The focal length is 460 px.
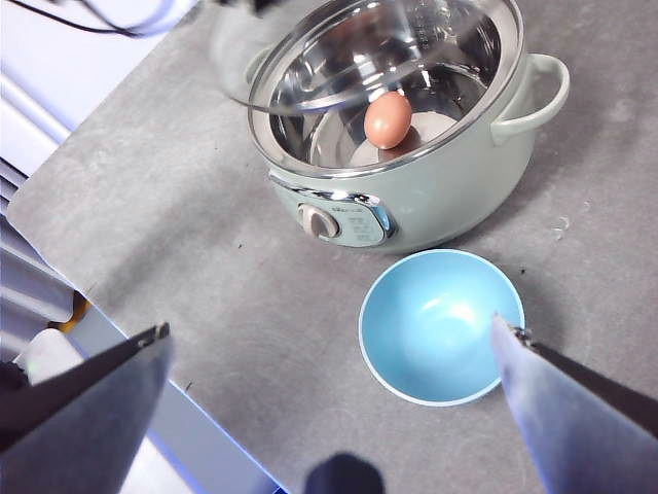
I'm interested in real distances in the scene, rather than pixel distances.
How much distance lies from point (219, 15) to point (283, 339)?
0.640 meters

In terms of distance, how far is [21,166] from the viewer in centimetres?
136.7

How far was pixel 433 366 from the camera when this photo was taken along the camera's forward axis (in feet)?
1.213

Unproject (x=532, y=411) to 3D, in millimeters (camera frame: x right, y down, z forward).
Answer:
(47, 40, 113)

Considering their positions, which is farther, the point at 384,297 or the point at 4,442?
the point at 384,297

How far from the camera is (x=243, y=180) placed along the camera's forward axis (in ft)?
1.912

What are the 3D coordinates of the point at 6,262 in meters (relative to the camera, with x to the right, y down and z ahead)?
(-1.011, 0.053, 1.423)

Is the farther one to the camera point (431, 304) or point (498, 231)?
point (498, 231)

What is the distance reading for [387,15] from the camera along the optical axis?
42.7cm

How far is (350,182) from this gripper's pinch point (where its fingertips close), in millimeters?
214

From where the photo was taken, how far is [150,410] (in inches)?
4.56

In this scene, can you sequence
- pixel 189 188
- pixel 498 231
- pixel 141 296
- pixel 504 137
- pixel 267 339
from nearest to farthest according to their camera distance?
1. pixel 504 137
2. pixel 498 231
3. pixel 267 339
4. pixel 141 296
5. pixel 189 188

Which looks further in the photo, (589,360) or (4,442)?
(589,360)

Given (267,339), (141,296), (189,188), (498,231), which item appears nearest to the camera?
(498,231)

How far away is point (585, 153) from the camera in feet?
1.389

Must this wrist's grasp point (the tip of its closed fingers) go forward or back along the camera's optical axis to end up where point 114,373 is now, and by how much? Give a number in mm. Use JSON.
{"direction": "back", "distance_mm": 35}

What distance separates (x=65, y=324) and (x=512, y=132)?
1726 mm

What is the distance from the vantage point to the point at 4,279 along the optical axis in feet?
4.593

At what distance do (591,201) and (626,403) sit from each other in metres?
0.357

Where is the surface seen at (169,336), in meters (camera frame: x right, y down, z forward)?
(-0.045, 0.024, 0.124)

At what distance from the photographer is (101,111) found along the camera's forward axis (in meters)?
0.804

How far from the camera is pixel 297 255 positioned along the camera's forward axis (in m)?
0.491

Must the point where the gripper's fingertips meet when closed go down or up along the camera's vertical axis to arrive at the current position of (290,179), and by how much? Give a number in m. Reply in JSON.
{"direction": "up", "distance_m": 0.078}

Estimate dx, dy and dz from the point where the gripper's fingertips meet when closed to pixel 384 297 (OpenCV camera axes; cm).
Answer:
(3.9, 1.8, 25.0)

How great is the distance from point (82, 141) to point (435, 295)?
26.40 inches

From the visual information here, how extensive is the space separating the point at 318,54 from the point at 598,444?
427 millimetres

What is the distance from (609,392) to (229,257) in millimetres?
467
